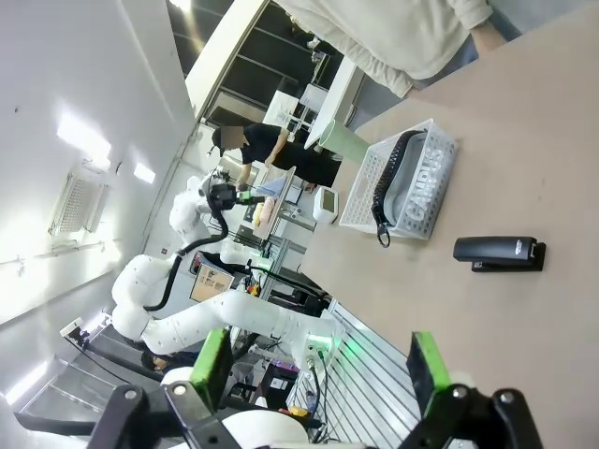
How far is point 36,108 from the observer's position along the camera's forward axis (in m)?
1.550

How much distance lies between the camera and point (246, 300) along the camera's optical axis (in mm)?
984

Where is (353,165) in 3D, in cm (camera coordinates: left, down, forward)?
(-17.9, -22.5, 112.7)

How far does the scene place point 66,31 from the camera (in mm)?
1454

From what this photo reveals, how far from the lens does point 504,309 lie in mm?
346

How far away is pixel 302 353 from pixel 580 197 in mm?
940

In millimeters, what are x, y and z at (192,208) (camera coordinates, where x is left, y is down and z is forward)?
(365, -79, 1109)

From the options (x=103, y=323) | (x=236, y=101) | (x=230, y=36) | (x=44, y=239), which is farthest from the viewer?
(x=236, y=101)

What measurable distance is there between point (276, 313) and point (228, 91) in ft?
19.054

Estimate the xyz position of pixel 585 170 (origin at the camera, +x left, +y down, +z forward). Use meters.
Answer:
(-0.323, -0.069, 0.284)

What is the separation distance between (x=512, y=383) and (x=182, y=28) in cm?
651.2

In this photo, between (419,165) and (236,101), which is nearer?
(419,165)

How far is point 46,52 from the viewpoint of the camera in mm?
1385

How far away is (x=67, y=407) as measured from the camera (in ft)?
7.898

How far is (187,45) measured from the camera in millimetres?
5219

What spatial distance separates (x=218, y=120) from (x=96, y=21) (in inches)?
170.81

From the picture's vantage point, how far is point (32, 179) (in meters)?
1.813

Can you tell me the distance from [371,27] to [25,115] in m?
1.987

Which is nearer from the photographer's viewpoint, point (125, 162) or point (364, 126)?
point (364, 126)

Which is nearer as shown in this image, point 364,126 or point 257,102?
point 364,126

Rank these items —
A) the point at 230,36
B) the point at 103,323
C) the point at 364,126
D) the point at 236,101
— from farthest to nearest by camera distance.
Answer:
the point at 236,101, the point at 230,36, the point at 103,323, the point at 364,126

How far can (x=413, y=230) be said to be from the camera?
21.49 inches

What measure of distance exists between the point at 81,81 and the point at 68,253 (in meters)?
1.708
